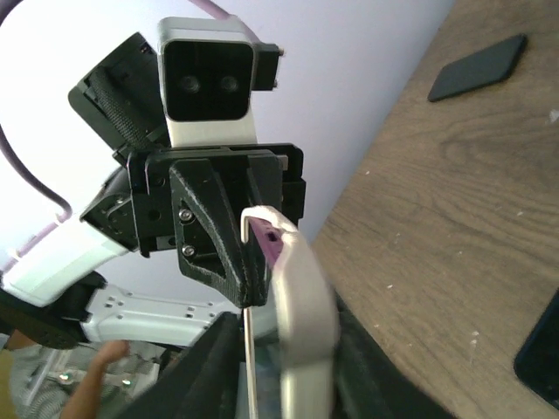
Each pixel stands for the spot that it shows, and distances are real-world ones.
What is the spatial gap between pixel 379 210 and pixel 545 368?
0.330 metres

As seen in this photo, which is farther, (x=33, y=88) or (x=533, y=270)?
(x=33, y=88)

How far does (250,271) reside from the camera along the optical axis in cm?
13.4

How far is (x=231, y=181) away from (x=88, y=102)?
0.133m

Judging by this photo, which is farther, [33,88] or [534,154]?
[33,88]

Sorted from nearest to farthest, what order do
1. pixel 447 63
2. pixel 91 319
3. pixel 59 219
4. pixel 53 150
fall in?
pixel 59 219
pixel 91 319
pixel 447 63
pixel 53 150

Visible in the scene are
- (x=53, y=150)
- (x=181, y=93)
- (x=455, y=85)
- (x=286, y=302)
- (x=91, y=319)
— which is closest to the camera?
(x=286, y=302)

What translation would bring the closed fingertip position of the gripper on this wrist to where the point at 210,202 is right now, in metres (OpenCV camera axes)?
(-0.032, -0.037, 0.058)

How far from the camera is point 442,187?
459 millimetres

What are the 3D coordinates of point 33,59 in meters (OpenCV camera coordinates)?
(-0.415, -0.255, 0.573)

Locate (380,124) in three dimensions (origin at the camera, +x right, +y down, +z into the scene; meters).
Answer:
(0.228, -0.190, 0.757)

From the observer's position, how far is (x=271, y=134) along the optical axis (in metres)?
0.712

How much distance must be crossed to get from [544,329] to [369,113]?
564mm

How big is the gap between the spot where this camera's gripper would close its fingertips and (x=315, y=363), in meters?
0.021

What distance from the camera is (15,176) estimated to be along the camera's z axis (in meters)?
0.631

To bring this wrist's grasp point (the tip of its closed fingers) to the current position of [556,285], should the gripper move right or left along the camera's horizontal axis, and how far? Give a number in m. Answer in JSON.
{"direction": "right", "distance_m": 0.235}

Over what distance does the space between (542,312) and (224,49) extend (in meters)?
0.324

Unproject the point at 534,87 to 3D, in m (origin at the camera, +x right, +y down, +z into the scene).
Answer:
(0.304, -0.144, 0.398)

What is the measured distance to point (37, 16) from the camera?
1.820ft

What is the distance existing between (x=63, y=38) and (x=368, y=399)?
0.714 m

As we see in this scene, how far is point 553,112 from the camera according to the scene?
0.363 m

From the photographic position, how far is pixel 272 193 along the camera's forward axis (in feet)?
0.549

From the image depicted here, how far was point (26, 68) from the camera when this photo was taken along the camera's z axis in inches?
22.66

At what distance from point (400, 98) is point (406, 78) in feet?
0.341

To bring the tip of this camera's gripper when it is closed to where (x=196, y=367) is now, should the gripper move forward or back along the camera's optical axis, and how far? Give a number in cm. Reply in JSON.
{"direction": "back", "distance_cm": 3.1}

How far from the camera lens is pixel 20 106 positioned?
1.943 ft

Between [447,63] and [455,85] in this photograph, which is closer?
[455,85]
